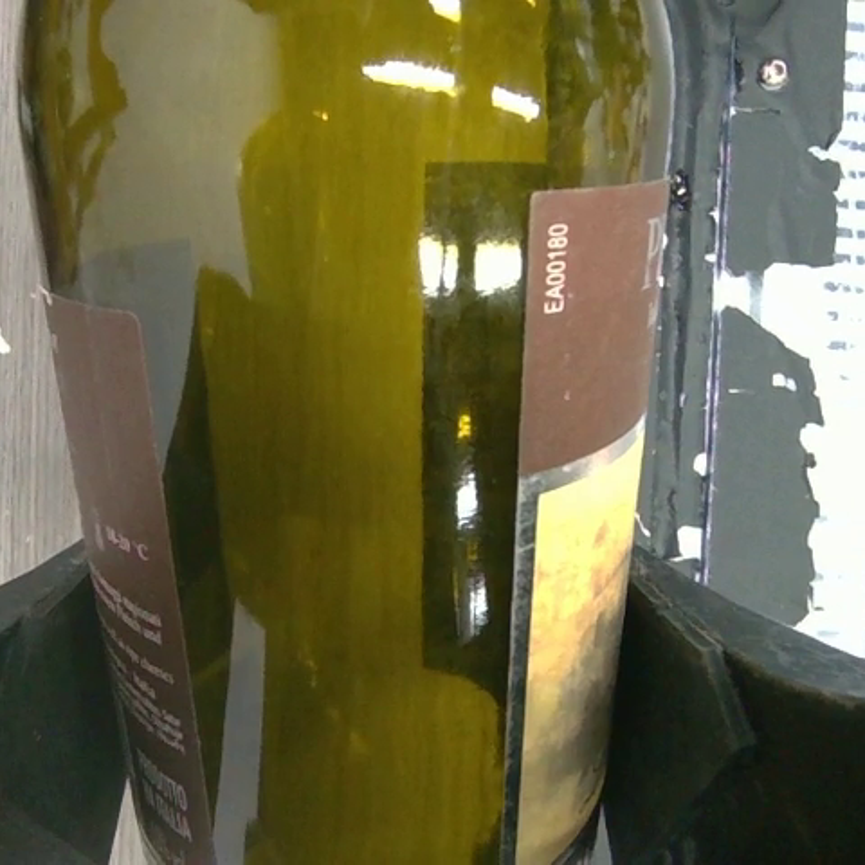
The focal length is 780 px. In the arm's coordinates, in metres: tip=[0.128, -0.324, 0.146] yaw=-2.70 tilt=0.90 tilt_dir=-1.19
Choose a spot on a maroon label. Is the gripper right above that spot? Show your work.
Maroon label: pixel (96, 334)
Spot straight below the gripper: (361, 530)
Error right in the image ≈ -0.030 m
Error up in the image ≈ 0.026 m
Image right, in the arm's axes = (cos(yaw), sin(yaw)) = (cos(-2.70), sin(-2.70)) = (-0.904, -0.427)
Image up, in the arm's axes = (-sin(yaw), cos(yaw)) = (0.427, -0.904)
Move = error right × image right + error up × image up = -0.030 × (-0.904, -0.427) + 0.026 × (0.427, -0.904) = (0.038, -0.011) m
Target = tip + move = (0.128, -0.324) + (0.038, -0.011) = (0.166, -0.335) m
Distance to move = √(0.038² + (-0.011)²) = 0.040 m
Lined up (within 0.02 m)? 0.040 ≥ 0.02, so no
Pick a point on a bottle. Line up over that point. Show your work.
Bottle: pixel (350, 319)
Spot straight below the gripper: (361, 530)
Error right in the image ≈ -0.005 m
Error up in the image ≈ 0.026 m
Image right, in the arm's axes = (cos(yaw), sin(yaw)) = (cos(-2.70), sin(-2.70)) = (-0.904, -0.427)
Image up, in the arm's axes = (-sin(yaw), cos(yaw)) = (0.427, -0.904)
Move = error right × image right + error up × image up = -0.005 × (-0.904, -0.427) + 0.026 × (0.427, -0.904) = (0.016, -0.021) m
Target = tip + move = (0.128, -0.324) + (0.016, -0.021) = (0.144, -0.345) m
Distance to move = √(0.016² + (-0.021)²) = 0.026 m
Lined up before moving (within 0.02 m)? 0.026 ≥ 0.02, so no
